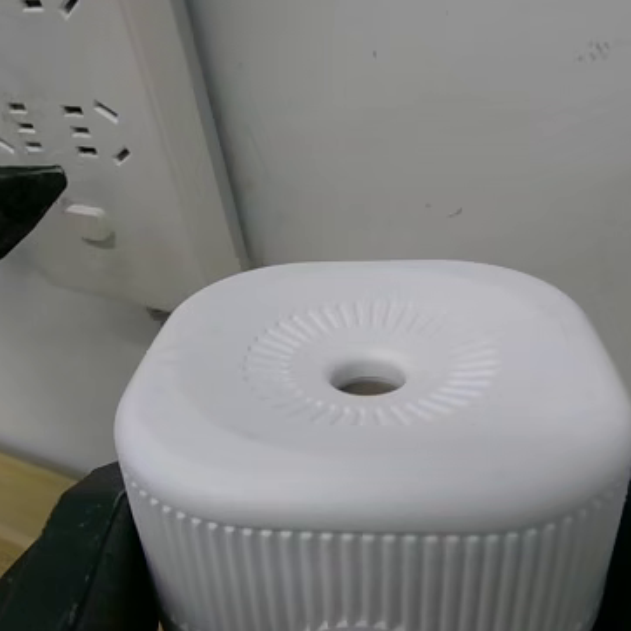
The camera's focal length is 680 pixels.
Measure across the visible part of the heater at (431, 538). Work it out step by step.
Actual size ≈ 4.9 cm
Endpoints: (140, 538), (616, 538)
Apparent size = 616 - 140 = 476 px
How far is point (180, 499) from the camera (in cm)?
6.4
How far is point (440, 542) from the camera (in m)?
0.061
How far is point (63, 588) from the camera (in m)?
0.065
